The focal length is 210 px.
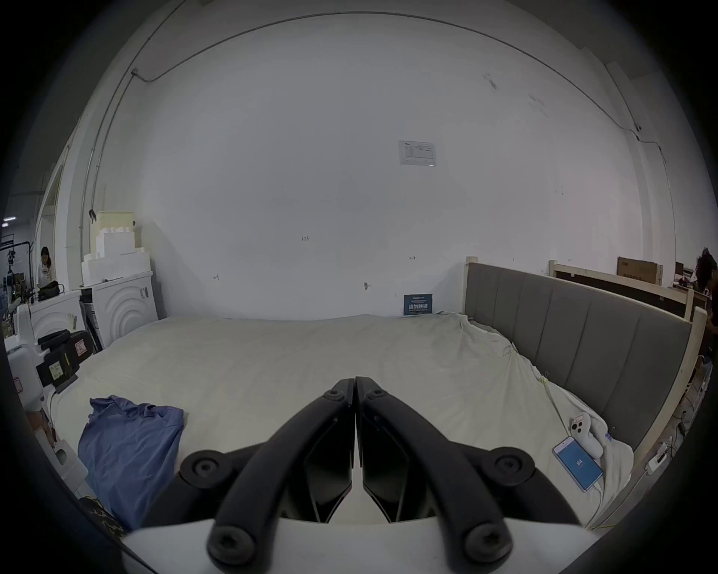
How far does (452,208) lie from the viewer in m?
1.144

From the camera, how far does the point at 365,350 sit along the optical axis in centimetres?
79.7

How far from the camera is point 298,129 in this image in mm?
1033

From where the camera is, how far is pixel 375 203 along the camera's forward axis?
1139mm

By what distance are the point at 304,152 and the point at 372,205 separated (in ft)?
1.735

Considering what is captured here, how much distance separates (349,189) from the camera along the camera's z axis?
1121 mm

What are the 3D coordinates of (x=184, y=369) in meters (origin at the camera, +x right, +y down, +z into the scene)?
(-0.649, 0.303, 0.572)

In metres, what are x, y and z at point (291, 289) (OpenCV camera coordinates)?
(-0.402, 0.013, 1.223)

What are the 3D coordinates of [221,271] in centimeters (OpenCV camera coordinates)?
(-89.9, -10.3, 119.7)

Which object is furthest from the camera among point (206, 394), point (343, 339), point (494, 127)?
point (494, 127)

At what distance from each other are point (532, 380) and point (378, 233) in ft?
3.313

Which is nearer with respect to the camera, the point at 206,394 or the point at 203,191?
the point at 206,394

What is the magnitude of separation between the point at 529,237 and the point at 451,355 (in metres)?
1.164

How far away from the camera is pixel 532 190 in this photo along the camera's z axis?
1.100 m

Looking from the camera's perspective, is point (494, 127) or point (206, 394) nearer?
point (206, 394)

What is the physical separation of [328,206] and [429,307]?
0.845 m

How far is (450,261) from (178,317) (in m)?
1.820

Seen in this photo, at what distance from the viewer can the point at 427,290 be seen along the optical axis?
1.236 metres

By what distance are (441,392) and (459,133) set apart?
1.459 meters

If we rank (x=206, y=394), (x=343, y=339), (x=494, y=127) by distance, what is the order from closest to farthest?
(x=206, y=394), (x=343, y=339), (x=494, y=127)

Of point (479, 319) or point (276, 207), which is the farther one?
point (276, 207)

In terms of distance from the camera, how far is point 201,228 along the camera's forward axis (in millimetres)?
1139

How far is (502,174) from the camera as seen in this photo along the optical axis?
1089 mm
